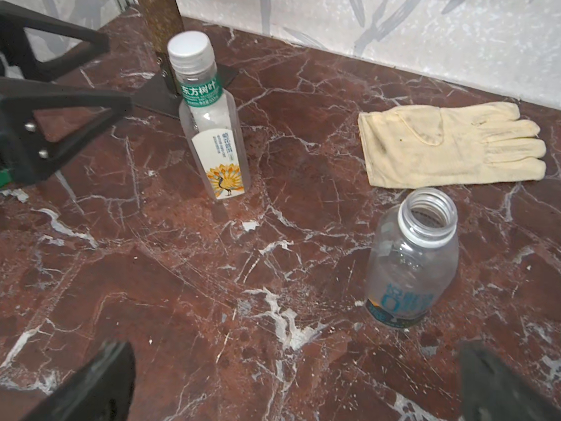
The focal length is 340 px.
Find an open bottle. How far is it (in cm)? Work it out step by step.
Pixel: (412, 267)
Endpoints: (370, 250), (458, 265)
Size in pixels = √((458 - 370)² + (265 - 250)²) = 89 px
Real size ≈ 7.0 cm
Depth = focal length × real size / size in pixels = 340 × 7.0 / 89 = 26.7 cm
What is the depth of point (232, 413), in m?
0.314
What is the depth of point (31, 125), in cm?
23.1
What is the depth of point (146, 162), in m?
0.505
